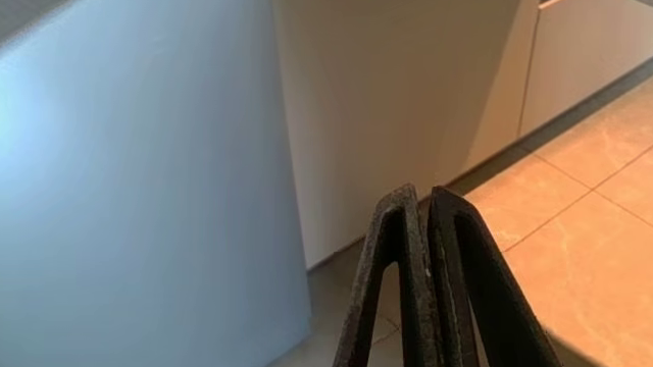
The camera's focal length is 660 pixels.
Prompt: Locate the tiled floor with one point.
Response: (631,207)

Prompt: camera to pixel (400,79) longer than camera to pixel (45,154)? Reply YES or NO.
Response: YES

